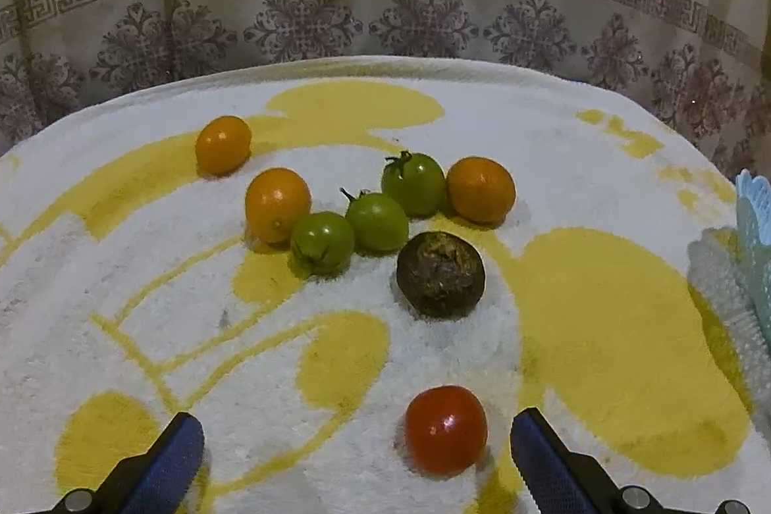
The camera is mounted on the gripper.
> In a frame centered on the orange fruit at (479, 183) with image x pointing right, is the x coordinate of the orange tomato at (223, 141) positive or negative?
Negative.
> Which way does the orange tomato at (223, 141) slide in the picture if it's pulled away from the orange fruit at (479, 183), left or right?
Left.
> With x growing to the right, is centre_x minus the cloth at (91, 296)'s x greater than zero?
Yes.
